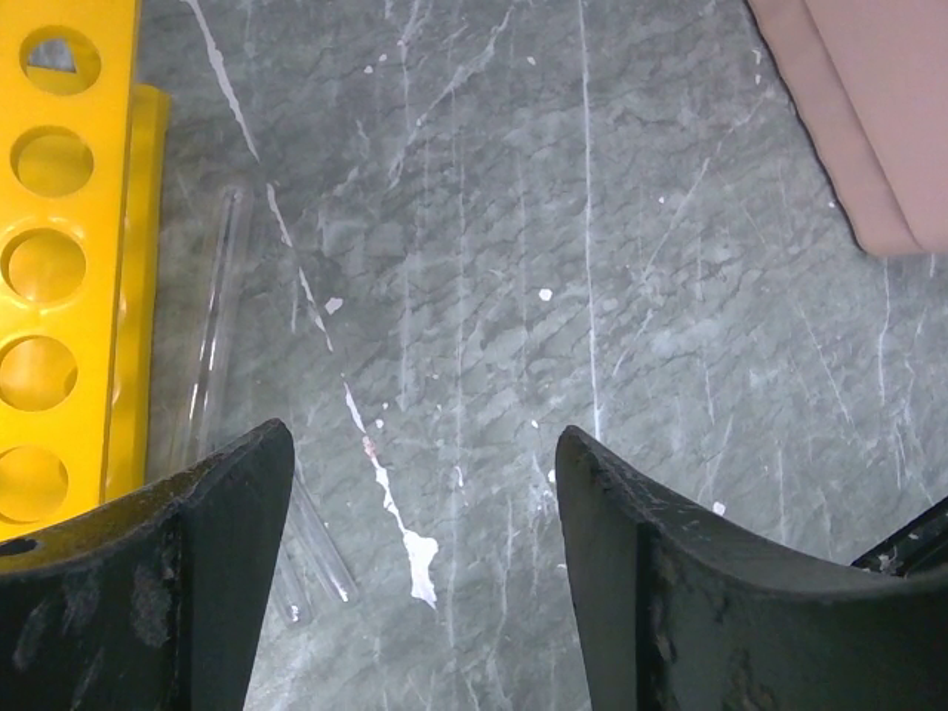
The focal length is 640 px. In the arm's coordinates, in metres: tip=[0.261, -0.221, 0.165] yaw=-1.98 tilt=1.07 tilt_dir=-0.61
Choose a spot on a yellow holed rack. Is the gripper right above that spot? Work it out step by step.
Yellow holed rack: pixel (42, 282)
Spot straight below the gripper: (323, 443)
Offset right in the image ≈ -0.099 m
Offset up in the image ≈ 0.045 m
Image right, in the arm's axes = (cos(yaw), sin(yaw)) = (cos(-1.98), sin(-1.98)) = (-0.398, -0.917)
Image up, in the arm's axes = (-sin(yaw), cos(yaw)) = (0.917, -0.398)
Move = offset right · image right + offset up · image up = -0.099 · (-0.398, -0.917) + 0.045 · (0.917, -0.398) = (0.081, 0.073) m
New position = tip + move = (0.261, -0.221) + (0.081, 0.073) = (0.342, -0.148) m
Distance to move = √(0.081² + 0.073²) = 0.109 m
Lined up (within 0.02 m)? 0.109 ≥ 0.02, so no
